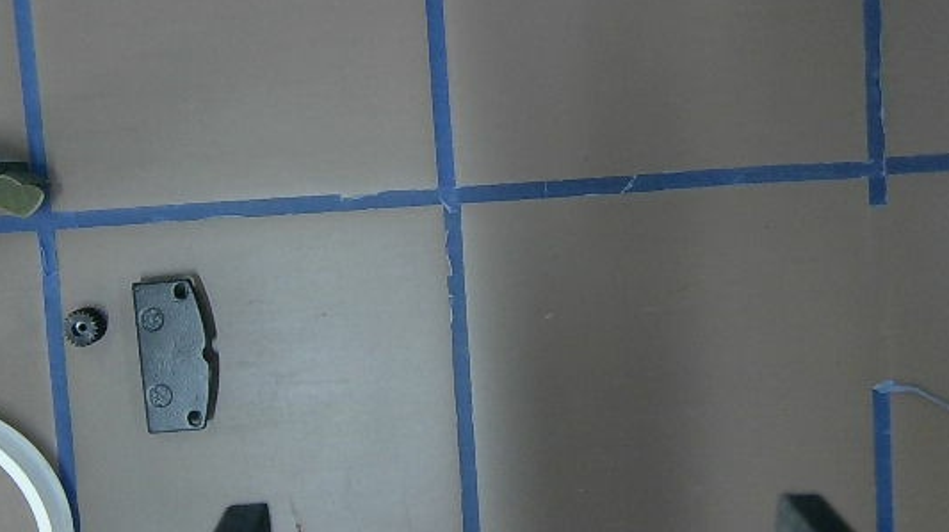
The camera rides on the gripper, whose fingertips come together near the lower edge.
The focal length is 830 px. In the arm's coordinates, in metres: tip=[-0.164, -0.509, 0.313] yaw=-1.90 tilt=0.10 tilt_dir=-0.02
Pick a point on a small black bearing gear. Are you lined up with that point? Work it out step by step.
Small black bearing gear: pixel (86, 324)
Spot straight below the gripper: (496, 310)
Error right in the picture: about -0.238 m
Error up in the picture: about -0.004 m
Picture right, in the arm's axes = (cos(yaw), sin(yaw)) = (cos(-1.90), sin(-1.90)) = (-0.323, -0.946)
Picture up, in the arm's axes = (-sin(yaw), cos(yaw)) = (0.946, -0.323)
Move = error right * picture right + error up * picture up = -0.238 * (-0.323, -0.946) + (-0.004) * (0.946, -0.323) = (0.073, 0.226) m
New position = tip + move = (-0.164, -0.509) + (0.073, 0.226) = (-0.091, -0.283) m
Length of the move = sqrt(0.073^2 + 0.226^2) = 0.237 m
Lined up (within 0.02 m)? 0.237 >= 0.02, so no
